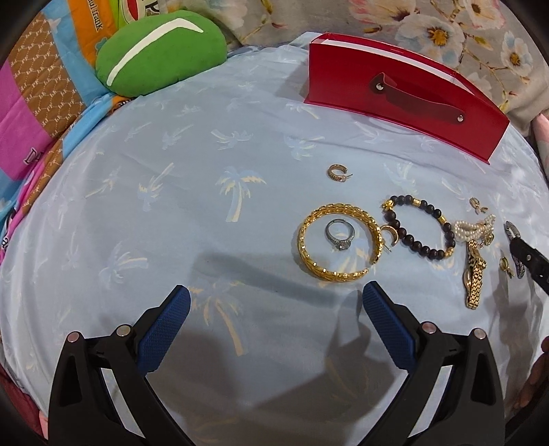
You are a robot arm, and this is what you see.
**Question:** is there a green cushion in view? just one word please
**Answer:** yes

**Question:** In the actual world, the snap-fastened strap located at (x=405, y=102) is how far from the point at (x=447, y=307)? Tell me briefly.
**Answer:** Around 21.9 cm, point to point.

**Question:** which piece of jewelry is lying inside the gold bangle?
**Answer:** a silver-looking ring is inside the gold bangle.

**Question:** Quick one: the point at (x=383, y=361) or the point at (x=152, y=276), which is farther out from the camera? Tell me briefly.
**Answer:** Looks like the point at (x=152, y=276).

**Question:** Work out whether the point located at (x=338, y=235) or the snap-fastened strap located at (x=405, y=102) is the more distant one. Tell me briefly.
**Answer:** The snap-fastened strap, by depth.

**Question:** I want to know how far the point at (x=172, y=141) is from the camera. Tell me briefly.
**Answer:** Somewhere near 22.1 cm.

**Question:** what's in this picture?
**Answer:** some jewelry, including a gold bangle, rings and a dark beaded bracelet, is spread on a pale sheet with palm tree prints, with a red box and a green cushion behind it and black gripper fingers in front.

